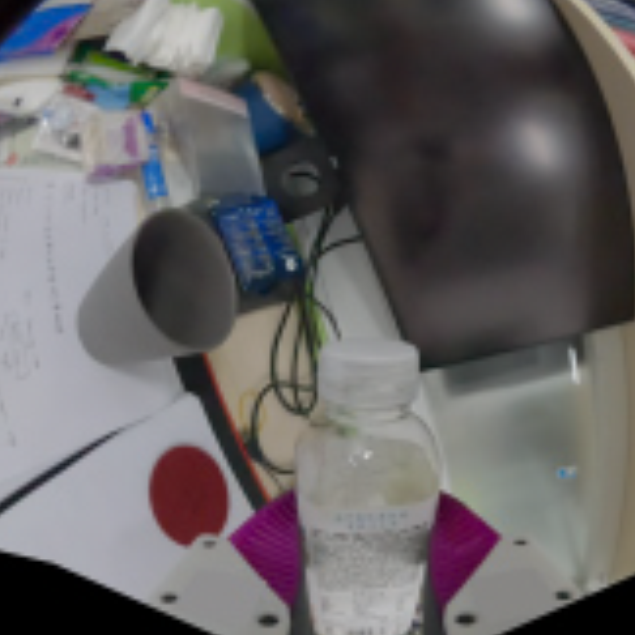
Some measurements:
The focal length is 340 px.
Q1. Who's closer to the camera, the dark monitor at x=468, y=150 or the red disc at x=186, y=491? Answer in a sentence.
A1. Checking the dark monitor at x=468, y=150 against the red disc at x=186, y=491, the one with less depth is the red disc.

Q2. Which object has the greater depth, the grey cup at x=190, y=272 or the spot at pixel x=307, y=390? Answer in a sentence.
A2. Seen from the camera, of the grey cup at x=190, y=272 and the spot at pixel x=307, y=390 the further one is the spot at pixel x=307, y=390.

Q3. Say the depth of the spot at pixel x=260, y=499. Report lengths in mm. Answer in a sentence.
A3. Along the camera's viewing axis, the spot at pixel x=260, y=499 is 309mm out.

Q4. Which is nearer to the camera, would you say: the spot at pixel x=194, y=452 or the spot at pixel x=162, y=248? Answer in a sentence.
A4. When the spot at pixel x=194, y=452 and the spot at pixel x=162, y=248 are compared by distance to the camera, the closer is the spot at pixel x=162, y=248.

